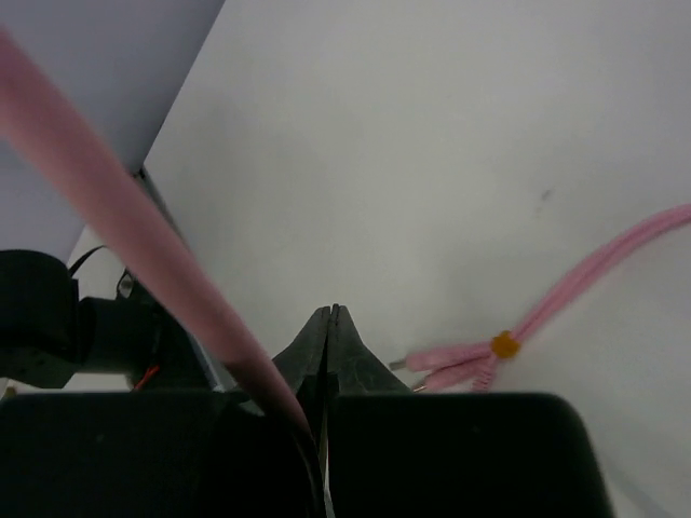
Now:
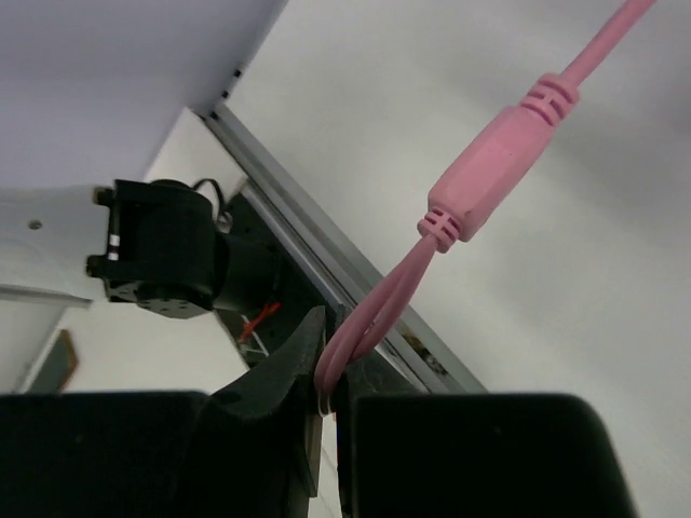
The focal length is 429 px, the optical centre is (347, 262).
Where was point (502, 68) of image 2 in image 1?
[326, 139]
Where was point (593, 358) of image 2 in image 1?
hidden
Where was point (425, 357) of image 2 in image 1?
hidden
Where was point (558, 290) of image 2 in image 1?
hidden
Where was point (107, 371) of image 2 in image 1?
hidden
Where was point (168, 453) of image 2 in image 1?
on the gripper
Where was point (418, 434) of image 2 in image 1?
on the gripper
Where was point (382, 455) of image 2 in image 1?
on the gripper
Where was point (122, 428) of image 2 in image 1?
on the gripper
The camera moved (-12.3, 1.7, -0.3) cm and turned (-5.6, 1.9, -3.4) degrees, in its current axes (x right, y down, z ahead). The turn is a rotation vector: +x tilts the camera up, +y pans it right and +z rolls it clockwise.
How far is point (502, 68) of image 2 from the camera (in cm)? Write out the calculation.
Same point in image 1: (326, 139)
Lens distortion: small
With the camera's turn undone = (326, 139) rotated by (5.6, -1.9, 3.4) degrees = (320, 90)
Parallax in x = 320 - 502 = -182 px
Pixels from centre = 320 - 347 = -27 px
Depth = (focal length * move right - pixels from centre * move ahead) / parallax = (429 * (-12.3) - (-27) * (-0.3)) / (-182) = (-5276.7 - 8.1) / (-182) = -5284.8 / (-182) = 29.0 cm
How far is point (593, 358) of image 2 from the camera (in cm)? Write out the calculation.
Same point in image 1: hidden, so can't triangulate
Depth ~ 22.3 cm
